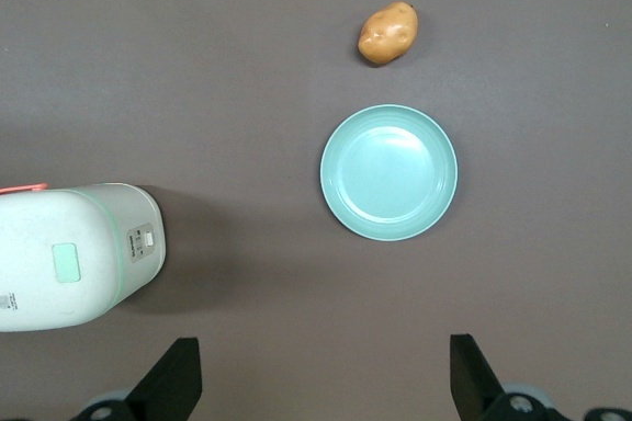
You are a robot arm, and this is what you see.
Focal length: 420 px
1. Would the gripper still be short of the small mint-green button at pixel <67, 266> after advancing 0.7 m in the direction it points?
No.
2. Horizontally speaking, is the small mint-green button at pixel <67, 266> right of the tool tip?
No.
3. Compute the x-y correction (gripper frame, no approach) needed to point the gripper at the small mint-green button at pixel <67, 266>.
Left by 0.314 m, down by 0.077 m.
